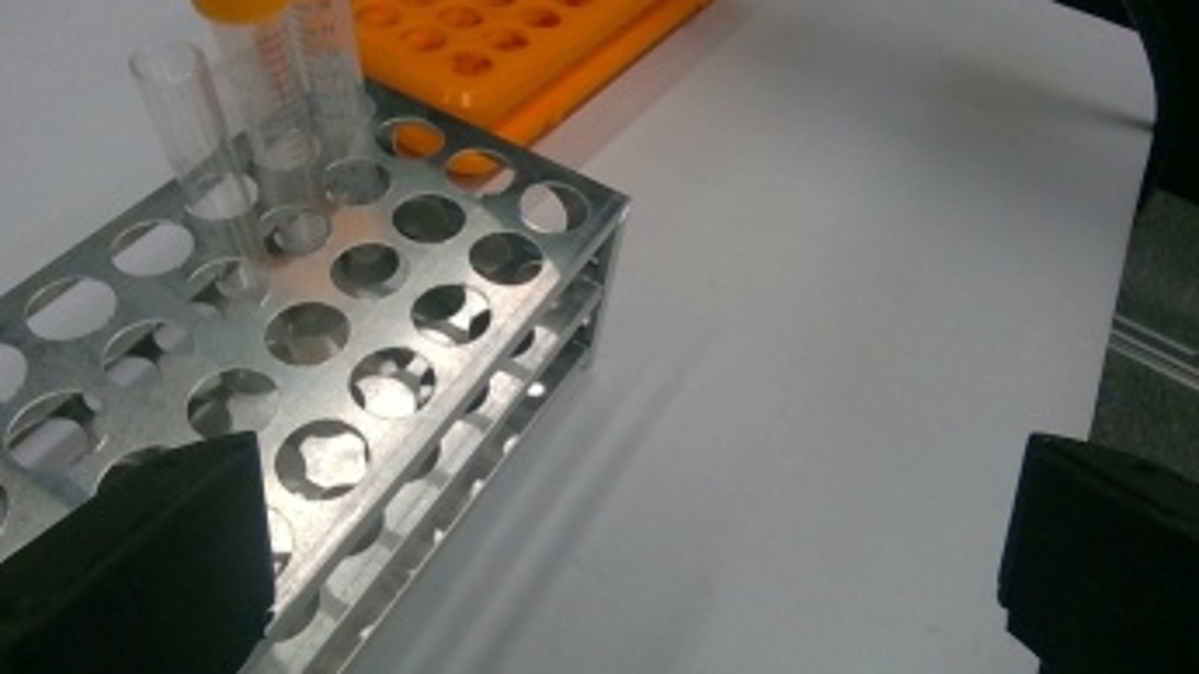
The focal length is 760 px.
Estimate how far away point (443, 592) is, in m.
0.22
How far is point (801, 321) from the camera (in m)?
0.29
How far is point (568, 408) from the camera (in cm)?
25.8
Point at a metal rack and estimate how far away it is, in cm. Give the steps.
Pixel: (384, 345)
Opposite edges: (31, 275), (414, 575)
Apparent size = √((414 - 31)² + (575 - 275)²) = 487 px
Physical size ≈ 11.6 cm
Distance = focal length × physical size / apparent size = 760 × 11.6 / 487 = 18.1 cm
